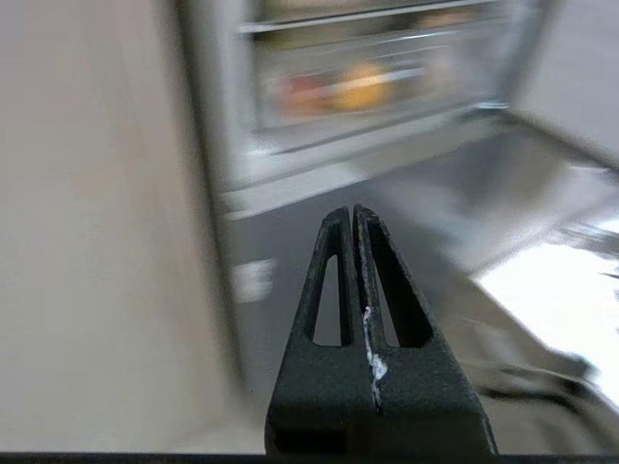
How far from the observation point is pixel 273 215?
598 millimetres

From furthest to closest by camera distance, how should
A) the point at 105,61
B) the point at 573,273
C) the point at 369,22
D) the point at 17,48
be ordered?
the point at 573,273, the point at 369,22, the point at 105,61, the point at 17,48

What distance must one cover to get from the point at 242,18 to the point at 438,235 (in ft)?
1.979

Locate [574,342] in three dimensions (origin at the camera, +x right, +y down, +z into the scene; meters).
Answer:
(0.871, 0.363, 1.335)

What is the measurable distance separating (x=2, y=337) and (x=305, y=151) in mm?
503

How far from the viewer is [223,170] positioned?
23.35 inches

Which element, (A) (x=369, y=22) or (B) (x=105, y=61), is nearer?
(B) (x=105, y=61)

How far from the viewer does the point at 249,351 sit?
0.791 m

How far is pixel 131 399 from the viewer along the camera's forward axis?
0.815m

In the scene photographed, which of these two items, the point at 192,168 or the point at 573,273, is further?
the point at 573,273

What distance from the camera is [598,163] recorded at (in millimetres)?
668

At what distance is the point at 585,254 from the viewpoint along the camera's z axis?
165.6 centimetres

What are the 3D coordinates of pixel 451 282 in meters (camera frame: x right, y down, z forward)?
(0.376, 0.134, 1.095)

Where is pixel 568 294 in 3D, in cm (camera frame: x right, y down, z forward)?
(94.6, 22.7, 149.1)

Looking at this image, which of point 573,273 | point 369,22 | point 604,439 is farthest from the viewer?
point 573,273

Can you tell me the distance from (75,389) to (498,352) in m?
1.158

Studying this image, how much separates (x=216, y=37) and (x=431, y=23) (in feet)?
1.210

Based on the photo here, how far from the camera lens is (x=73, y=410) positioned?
0.740 metres

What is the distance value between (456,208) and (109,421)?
0.828m

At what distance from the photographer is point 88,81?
44.0 centimetres

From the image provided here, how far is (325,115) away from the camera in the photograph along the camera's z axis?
2.139 ft

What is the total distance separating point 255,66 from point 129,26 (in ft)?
0.536

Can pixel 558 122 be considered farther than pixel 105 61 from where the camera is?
Yes
